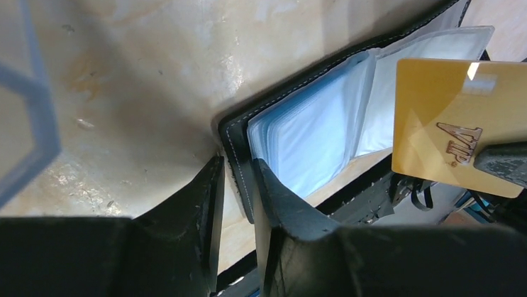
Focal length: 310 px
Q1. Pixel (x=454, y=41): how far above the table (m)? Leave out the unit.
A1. 0.021

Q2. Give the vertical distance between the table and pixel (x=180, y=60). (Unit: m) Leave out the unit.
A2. 0.000

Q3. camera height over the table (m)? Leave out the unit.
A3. 0.088

